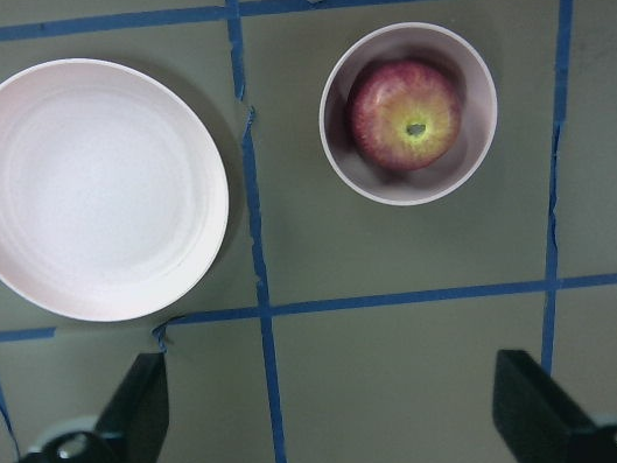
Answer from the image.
the apple sideways distance from gripper = Right by 56 millimetres
the bowl seen at 428,42 left or right of hand = Right
the plate seen at 91,187 fingertip range = 316 millimetres
the apple ahead of fingertips along the gripper's axis = 212 millimetres
